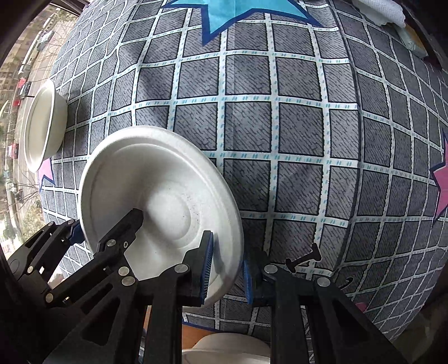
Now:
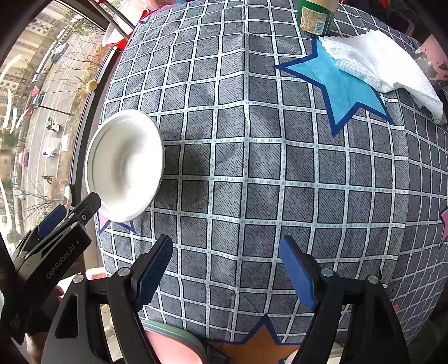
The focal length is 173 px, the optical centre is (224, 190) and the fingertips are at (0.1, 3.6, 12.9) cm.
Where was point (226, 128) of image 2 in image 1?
[105, 73]
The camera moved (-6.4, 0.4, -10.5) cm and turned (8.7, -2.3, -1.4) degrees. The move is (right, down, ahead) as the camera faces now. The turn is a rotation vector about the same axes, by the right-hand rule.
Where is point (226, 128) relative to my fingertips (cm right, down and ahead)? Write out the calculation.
In image 1: (105, 73)
Lens distortion: too large to triangulate
Depth by eye ≈ 18.1 cm
Right of the camera ≈ 0.2 cm
Down from the camera ≈ -6.7 cm
From the fingertips = (right, down, depth) - fingertips = (0.2, -6.7, 18.1) - (0.1, 3.6, 12.9) = (0.1, -10.3, 5.2) cm
Between the fingers? no
